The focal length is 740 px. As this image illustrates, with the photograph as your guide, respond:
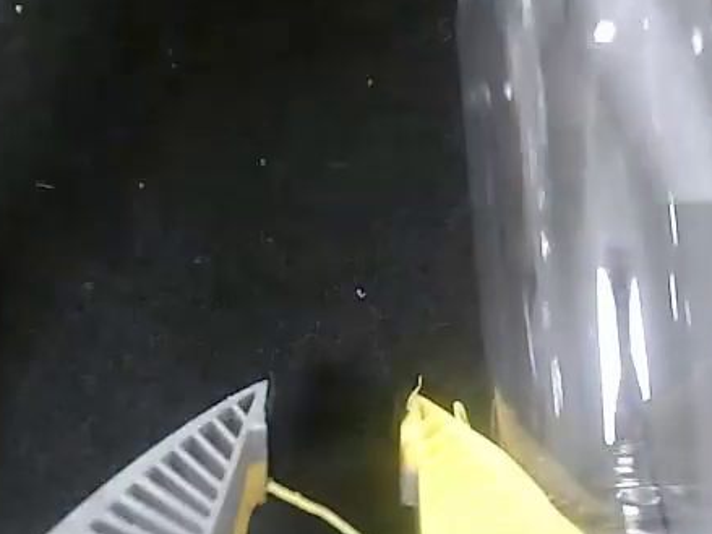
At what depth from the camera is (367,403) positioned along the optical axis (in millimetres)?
148

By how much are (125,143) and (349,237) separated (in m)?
0.050

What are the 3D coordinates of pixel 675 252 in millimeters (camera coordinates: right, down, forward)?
(59, -3, 138)

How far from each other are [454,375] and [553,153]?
1.86 inches

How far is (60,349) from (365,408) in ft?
0.209

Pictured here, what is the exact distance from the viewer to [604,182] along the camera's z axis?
0.460 ft

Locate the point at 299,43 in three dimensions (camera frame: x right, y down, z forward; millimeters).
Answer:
(-12, -46, 155)

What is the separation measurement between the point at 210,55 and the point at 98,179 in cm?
3.4

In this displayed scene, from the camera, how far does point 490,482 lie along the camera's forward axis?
10.5 centimetres

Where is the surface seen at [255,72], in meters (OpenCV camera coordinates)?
(-0.021, -0.040, 0.155)

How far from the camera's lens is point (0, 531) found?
0.148 m

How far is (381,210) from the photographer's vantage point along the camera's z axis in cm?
15.1

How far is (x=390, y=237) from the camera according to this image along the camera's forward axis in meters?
0.151

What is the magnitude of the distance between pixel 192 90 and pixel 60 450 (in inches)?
3.09

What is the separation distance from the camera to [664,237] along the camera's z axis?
13.8cm

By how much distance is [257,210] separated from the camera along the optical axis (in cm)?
15.2

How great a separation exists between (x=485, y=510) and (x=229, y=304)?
0.072 metres

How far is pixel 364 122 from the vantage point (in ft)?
0.502
